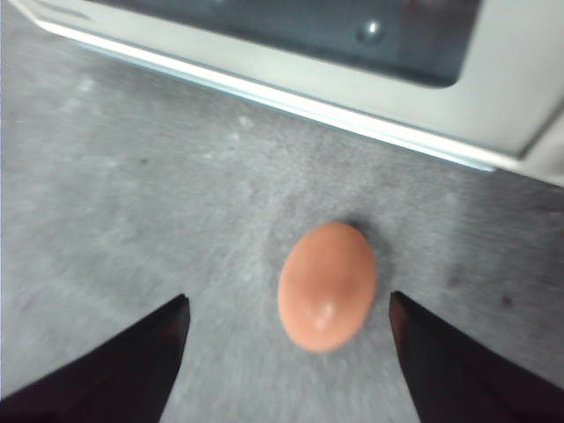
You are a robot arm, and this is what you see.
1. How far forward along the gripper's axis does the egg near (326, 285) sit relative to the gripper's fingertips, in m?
0.044 m
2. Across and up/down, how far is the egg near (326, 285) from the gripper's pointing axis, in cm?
right: 1.5 cm, then down: 2.0 cm
